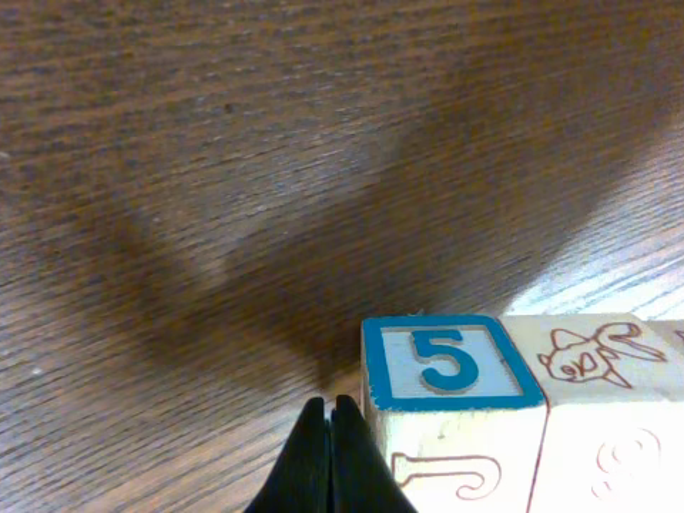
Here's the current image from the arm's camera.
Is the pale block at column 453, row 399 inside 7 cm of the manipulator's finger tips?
yep
